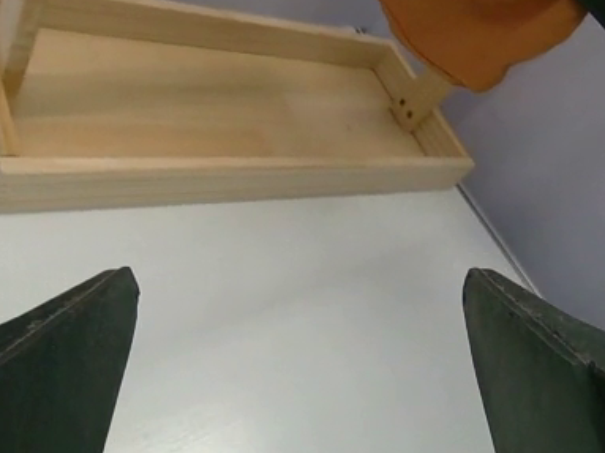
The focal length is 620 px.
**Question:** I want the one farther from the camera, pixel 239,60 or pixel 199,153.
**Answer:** pixel 239,60

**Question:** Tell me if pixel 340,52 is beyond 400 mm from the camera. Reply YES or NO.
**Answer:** YES

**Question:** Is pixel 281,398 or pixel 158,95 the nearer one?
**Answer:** pixel 281,398

